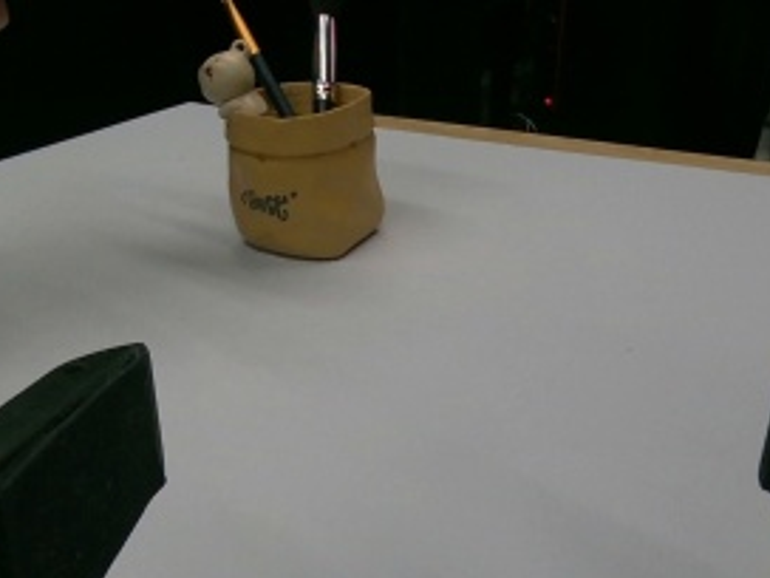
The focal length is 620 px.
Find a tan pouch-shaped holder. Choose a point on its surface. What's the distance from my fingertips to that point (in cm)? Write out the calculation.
Where the fingertips would meet: at (452, 375), depth ≈ 11.2 cm
Tan pouch-shaped holder: at (307, 199), depth ≈ 31.0 cm
Ahead = object depth - fingertip depth = 31.0 - 11.2 = 19.8 cm
Right of the fingertips ≈ -5.7 cm
Down from the fingertips ≈ -7.7 cm
Distance = √(ahead² + right² + down²) = √(19.8² + (-5.7)² + (-7.7)²) = 22.0 cm
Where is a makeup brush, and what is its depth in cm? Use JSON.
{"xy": [270, 80], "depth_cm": 31.5}
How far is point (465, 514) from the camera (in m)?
0.181
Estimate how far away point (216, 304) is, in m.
0.300
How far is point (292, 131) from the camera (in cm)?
29.2
